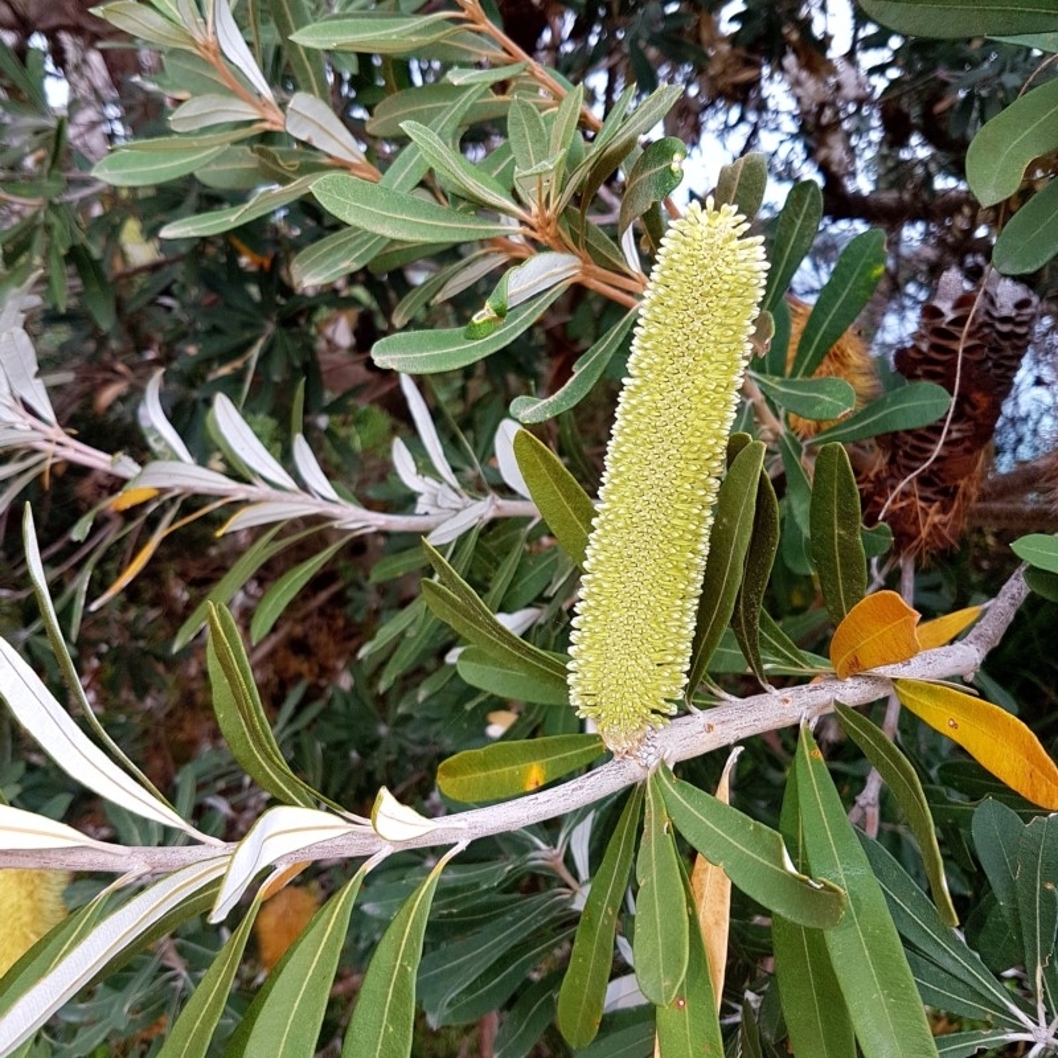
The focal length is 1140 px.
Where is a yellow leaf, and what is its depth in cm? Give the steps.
Position in the image: (874, 635)
Edges: (833, 665), (911, 609)
Size in pixels = sqrt((911 - 833)**2 + (665 - 609)**2) = 96 px
Actual size ~ 2.2 cm
Distance from the camera = focal length * actual size / size in pixels = 1140 * 2.2 / 96 = 26.1 cm
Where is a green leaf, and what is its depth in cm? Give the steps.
Position in the image: (598, 931)
Edges: (571, 1045), (640, 783)
Size in pixels = sqrt((640 - 571)**2 + (1045 - 783)**2) = 271 px
Actual size ~ 6.6 cm
Distance from the camera = focal length * actual size / size in pixels = 1140 * 6.6 / 271 = 27.8 cm
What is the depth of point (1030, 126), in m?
0.286
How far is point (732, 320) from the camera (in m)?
0.236
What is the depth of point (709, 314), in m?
0.235
